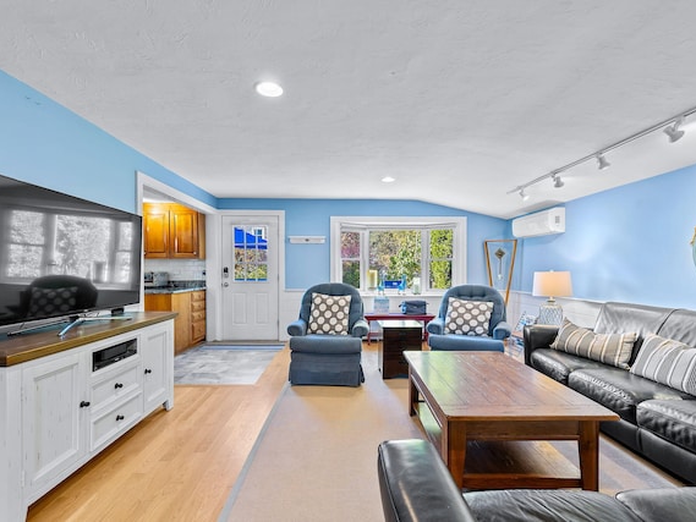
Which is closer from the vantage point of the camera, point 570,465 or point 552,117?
point 570,465

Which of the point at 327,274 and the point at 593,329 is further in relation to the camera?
the point at 327,274

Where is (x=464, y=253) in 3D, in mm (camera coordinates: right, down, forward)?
(1839, -116, 5588)

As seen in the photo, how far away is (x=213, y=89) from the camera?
85.3 inches

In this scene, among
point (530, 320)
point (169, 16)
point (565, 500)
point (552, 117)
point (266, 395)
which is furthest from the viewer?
point (530, 320)

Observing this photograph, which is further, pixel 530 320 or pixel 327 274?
pixel 327 274

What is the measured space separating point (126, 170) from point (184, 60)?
1636 millimetres

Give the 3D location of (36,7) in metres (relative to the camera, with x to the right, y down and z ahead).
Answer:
(-1.29, -1.05, 1.47)

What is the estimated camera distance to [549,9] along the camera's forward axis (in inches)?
57.0

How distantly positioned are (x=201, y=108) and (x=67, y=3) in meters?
0.98

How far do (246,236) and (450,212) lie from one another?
3.24 meters

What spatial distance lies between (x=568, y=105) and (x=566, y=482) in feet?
7.10

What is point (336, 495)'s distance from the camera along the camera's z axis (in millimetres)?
1785

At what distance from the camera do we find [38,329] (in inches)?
79.7

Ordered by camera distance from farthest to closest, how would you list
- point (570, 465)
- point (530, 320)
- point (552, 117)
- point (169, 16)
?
point (530, 320)
point (552, 117)
point (570, 465)
point (169, 16)

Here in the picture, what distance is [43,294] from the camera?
1931mm

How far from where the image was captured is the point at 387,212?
5591mm

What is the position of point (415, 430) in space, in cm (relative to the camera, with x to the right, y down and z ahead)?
(47, 118, 245)

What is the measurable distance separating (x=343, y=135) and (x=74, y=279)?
2135mm

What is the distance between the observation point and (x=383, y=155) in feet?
11.3

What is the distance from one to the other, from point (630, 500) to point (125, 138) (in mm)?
3758

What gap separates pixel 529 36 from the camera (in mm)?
1618

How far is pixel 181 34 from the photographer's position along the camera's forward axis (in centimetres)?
164
